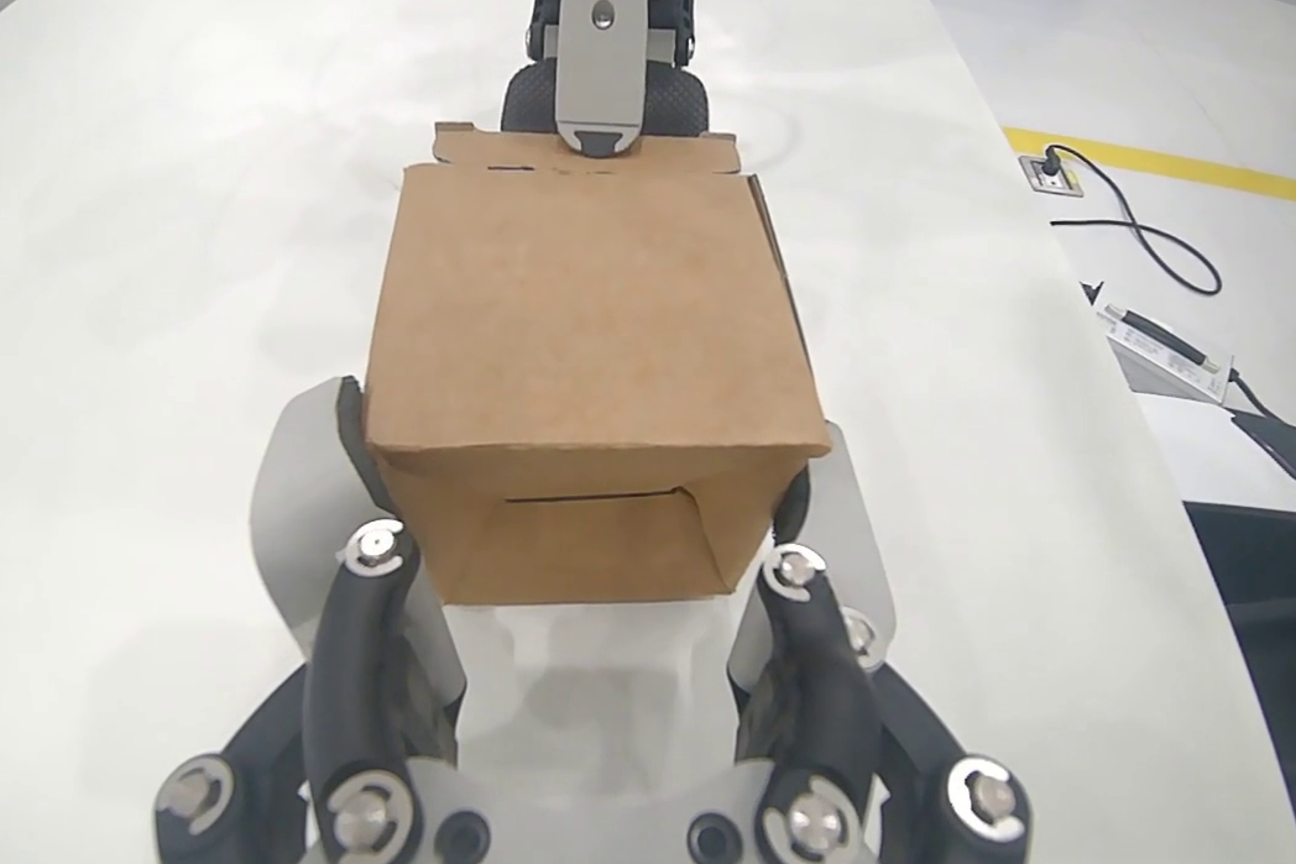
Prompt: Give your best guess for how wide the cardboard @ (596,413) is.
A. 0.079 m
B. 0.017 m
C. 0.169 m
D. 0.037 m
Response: A

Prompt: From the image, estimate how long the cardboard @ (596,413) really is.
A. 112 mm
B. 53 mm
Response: A

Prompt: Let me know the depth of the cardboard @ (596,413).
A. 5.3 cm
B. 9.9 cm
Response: B

